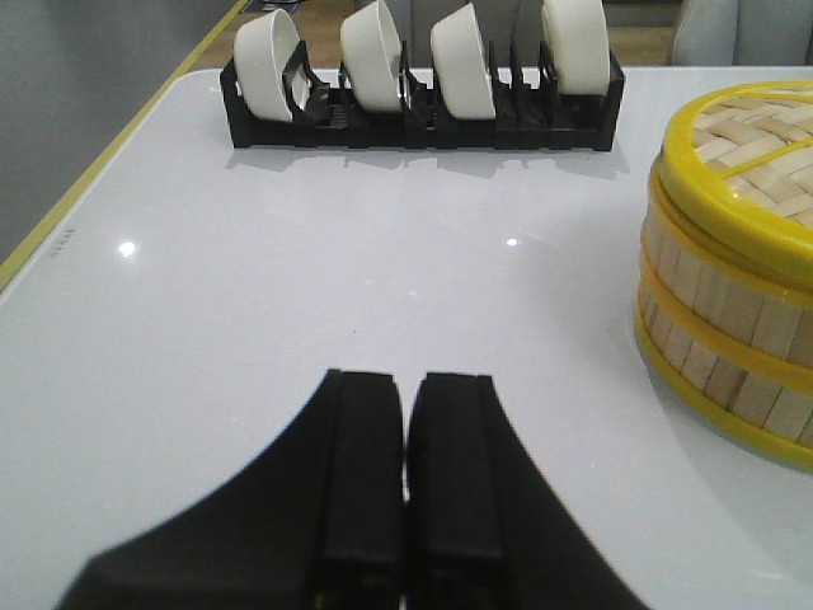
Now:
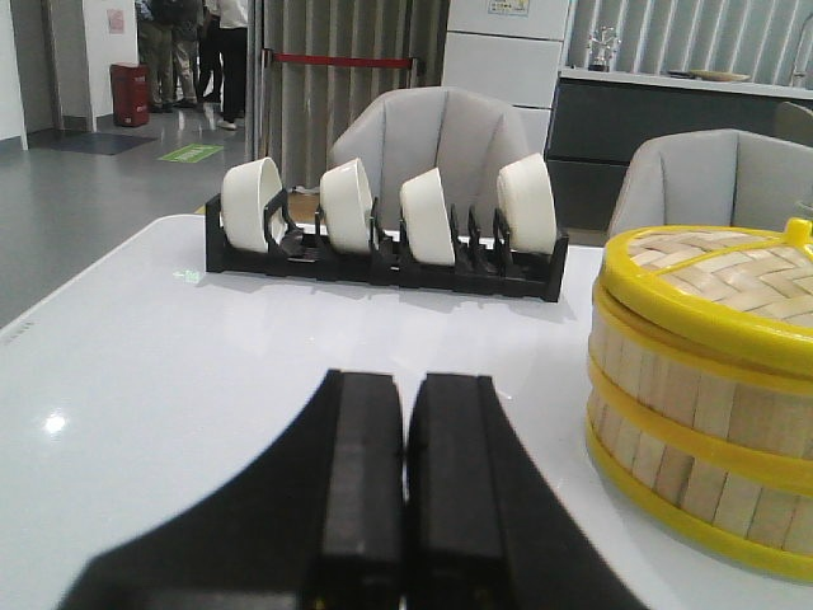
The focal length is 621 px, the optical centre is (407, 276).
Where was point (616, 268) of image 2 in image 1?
[676, 164]
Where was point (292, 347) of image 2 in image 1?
[330, 237]
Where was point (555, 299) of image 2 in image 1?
[608, 147]
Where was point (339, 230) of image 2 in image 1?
[366, 89]
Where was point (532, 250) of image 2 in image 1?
[583, 93]
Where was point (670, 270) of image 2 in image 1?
[740, 170]
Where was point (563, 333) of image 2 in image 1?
[615, 193]
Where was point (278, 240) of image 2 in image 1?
[303, 105]
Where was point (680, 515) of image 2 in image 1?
[729, 417]
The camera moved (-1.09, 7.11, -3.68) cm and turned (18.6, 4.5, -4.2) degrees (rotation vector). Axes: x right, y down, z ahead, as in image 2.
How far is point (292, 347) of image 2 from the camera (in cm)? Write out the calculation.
Match in image 1: (330, 237)
Lens distortion: small
With the camera's turn undone = (330, 237) rotated by (-18.6, -4.5, 4.2) degrees = (272, 435)
Parallax in y = 435 - 347 = 88 px
Pixels from centre = 435 - 276 = 159 px
Depth = (focal length * move down - pixels from centre * move ahead) / parallax = (621 * 7.11 - 159 * (-3.68)) / 88 = (4415.31 - (-585.12)) / 88 = 5000.43 / 88 = 56.8 cm
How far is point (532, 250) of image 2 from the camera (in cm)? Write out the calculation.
Match in image 1: (583, 93)
Lens distortion: small
With the camera's turn undone = (583, 93) rotated by (-18.6, -4.5, 4.2) degrees = (531, 312)
Parallax in y = 312 - 250 = 62 px
Pixels from centre = 312 - 276 = 36 px
Depth = (focal length * move down - pixels from centre * move ahead) / parallax = (621 * 7.11 - 36 * (-3.68)) / 62 = (4415.31 - (-132.48)) / 62 = 4547.79 / 62 = 73.4 cm
